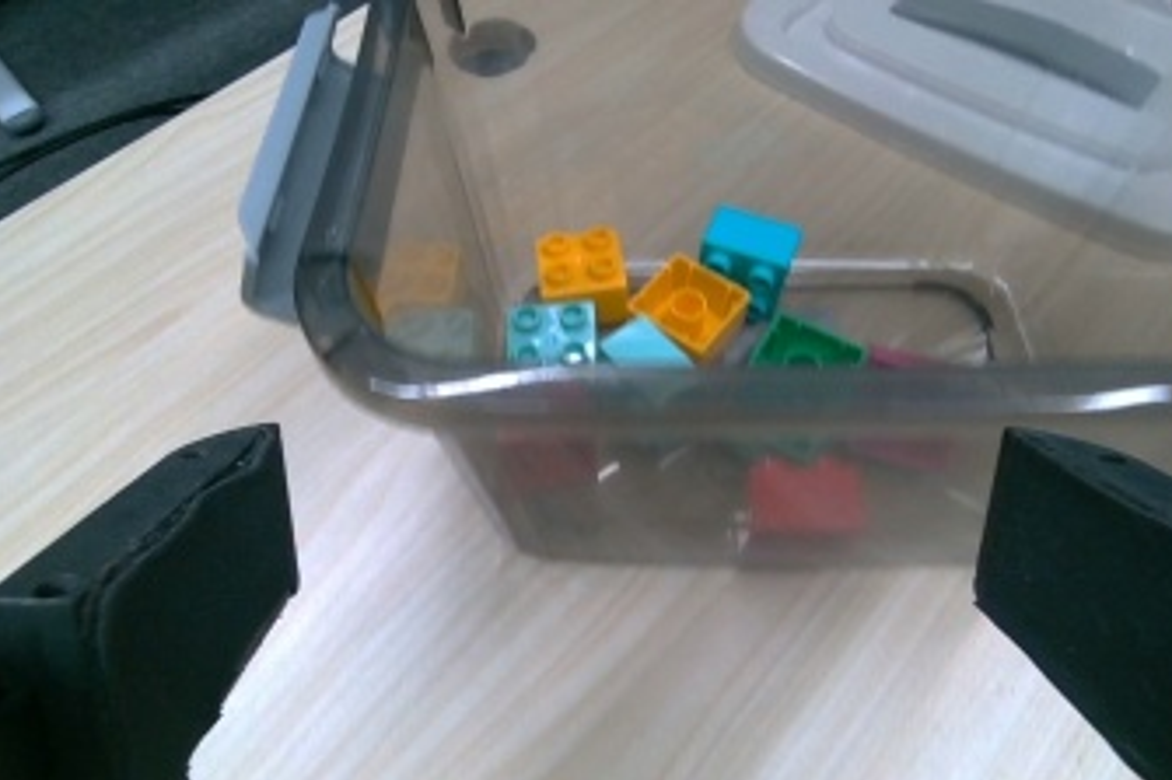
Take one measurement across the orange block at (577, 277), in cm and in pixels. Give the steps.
Actual span ≈ 3.2 cm
Opposite edges: (538, 281), (625, 274)
Apparent span = √((625 - 538)² + (281 - 274)²) = 87 px
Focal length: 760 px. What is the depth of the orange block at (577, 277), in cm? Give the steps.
Depth = focal length · actual span / apparent span = 760 · 3.2 / 87 = 28.0 cm
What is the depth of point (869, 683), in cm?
22.5
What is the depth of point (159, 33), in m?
1.53
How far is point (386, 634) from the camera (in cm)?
24.1
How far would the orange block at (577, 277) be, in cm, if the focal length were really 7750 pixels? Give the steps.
Depth = focal length · actual span / apparent span = 7750 · 3.2 / 87 = 285.1 cm
